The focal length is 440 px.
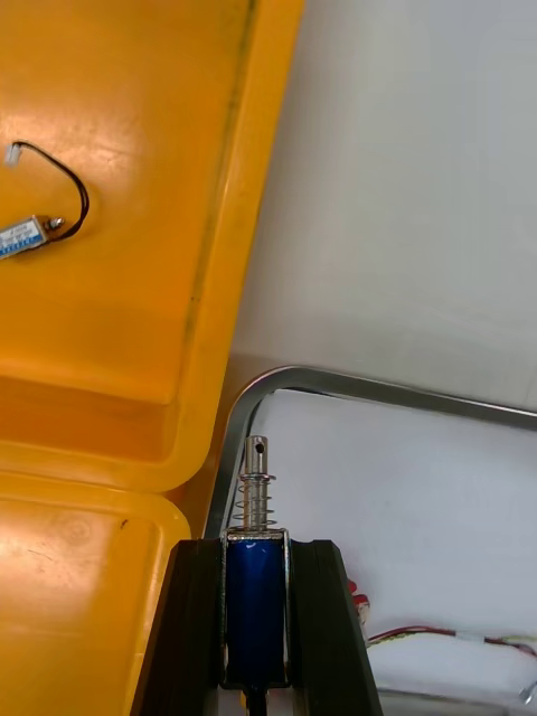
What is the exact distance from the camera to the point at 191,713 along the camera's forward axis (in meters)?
0.06

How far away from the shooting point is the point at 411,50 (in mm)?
238

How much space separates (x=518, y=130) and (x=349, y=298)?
0.14 metres

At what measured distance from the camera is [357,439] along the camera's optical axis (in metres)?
0.28

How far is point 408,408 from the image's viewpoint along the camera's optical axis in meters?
0.28

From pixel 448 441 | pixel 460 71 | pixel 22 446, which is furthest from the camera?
pixel 448 441

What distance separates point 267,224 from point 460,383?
0.16 meters

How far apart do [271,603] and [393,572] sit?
26.2cm

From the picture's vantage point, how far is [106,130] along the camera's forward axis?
23.0cm

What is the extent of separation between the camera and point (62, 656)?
29.8 cm

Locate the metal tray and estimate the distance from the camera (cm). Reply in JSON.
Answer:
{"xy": [337, 383], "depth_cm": 24.5}

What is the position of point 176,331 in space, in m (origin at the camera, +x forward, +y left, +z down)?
(0.257, 0.048, -0.009)

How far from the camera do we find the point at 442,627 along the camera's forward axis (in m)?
0.32

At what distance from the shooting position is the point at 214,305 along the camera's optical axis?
19.1 cm

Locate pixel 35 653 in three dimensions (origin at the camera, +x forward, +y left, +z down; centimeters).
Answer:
(29.5, 15.1, 20.9)

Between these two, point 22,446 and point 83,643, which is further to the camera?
point 83,643

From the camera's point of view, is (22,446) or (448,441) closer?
(22,446)

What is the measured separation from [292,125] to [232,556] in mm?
224
